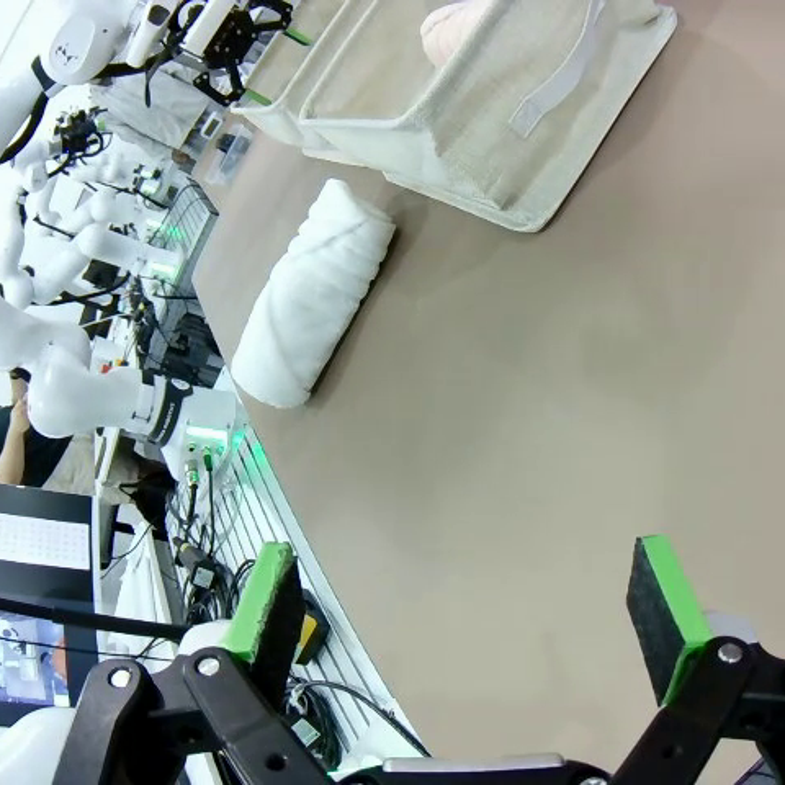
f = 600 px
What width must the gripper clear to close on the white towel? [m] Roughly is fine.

0.09 meters

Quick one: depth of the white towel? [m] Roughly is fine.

0.51 meters

